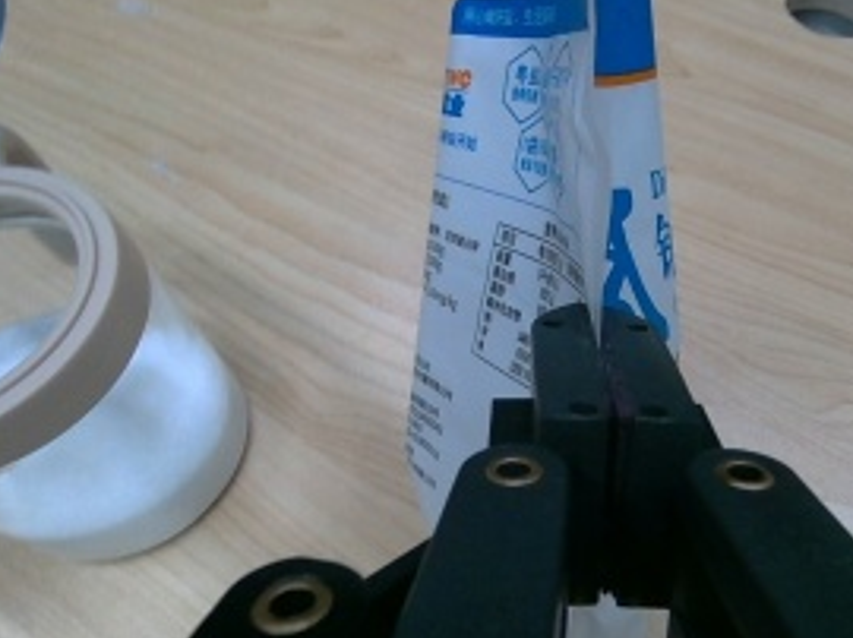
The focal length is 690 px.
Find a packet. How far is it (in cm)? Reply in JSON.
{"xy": [551, 238], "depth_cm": 13.1}
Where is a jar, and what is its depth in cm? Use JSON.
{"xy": [58, 402], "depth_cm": 14.8}
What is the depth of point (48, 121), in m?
0.313
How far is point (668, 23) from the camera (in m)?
0.349
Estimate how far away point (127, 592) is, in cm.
20.9
